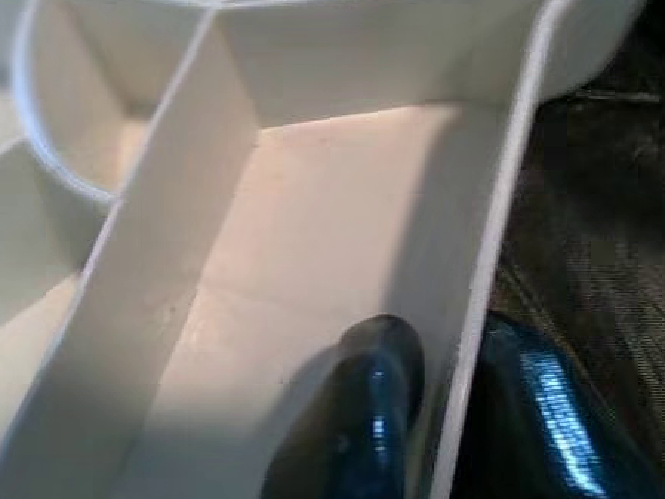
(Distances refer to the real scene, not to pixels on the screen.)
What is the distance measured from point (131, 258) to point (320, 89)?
0.167ft

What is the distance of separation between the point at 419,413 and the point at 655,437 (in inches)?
1.52

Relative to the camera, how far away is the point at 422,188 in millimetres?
121

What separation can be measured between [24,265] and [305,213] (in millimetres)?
54

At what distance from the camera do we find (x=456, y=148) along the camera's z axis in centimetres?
12.2

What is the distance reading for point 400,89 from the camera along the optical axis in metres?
0.126

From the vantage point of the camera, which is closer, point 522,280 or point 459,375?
point 459,375

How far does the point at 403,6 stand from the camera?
0.360ft

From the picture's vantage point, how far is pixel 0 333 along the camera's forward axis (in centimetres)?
12.1

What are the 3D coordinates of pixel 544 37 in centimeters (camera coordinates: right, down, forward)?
(3.4, -3.4, 9.5)

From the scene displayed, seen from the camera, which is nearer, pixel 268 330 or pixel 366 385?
pixel 366 385

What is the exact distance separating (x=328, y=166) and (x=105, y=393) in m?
0.061

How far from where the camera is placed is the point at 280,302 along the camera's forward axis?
0.118 m

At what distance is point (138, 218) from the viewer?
0.112 meters

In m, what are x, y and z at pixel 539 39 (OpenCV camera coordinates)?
(0.033, -0.034, 0.094)

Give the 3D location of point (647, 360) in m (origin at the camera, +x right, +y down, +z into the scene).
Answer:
(0.055, 0.020, 0.101)

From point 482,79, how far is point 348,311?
0.055 meters

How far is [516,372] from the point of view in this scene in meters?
0.069

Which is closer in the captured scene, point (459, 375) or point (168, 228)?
point (459, 375)

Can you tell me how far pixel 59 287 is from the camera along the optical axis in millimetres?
122
